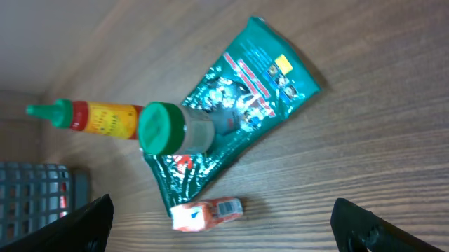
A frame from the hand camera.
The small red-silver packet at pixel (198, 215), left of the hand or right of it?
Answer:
Left.
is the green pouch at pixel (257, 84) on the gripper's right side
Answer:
Yes.
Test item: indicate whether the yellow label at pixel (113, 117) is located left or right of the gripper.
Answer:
Left.
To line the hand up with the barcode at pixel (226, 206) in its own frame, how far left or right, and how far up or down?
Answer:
5 mm to the right and 128 mm down.
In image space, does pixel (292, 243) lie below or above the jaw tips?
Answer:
Below.
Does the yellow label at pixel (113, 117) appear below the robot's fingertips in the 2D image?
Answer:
No.
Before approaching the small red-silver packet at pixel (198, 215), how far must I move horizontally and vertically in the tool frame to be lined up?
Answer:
26 mm to the left and 119 mm down.
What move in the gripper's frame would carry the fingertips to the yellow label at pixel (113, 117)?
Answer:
167 mm to the left, 61 mm down and 245 mm forward.
